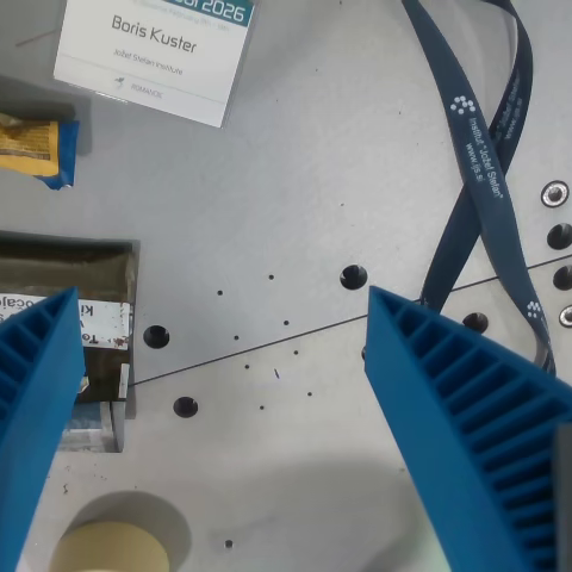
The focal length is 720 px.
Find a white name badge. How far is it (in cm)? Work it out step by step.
Pixel: (159, 54)
Opposite edges: (63, 19), (238, 65)
Apparent size = √((238 - 63)² + (65 - 19)²) = 181 px
Physical size ≈ 10.2 cm
Distance = focal length · physical size / apparent size = 720 · 10.2 / 181 = 40.6 cm
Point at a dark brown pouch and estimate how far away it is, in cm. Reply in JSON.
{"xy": [22, 279], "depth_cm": 46.9}
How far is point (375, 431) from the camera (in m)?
0.531
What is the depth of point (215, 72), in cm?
42.4
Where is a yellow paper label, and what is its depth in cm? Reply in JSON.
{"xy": [13, 140], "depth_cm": 40.8}
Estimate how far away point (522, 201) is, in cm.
46.1
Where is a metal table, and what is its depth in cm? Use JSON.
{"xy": [296, 179], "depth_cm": 45.2}
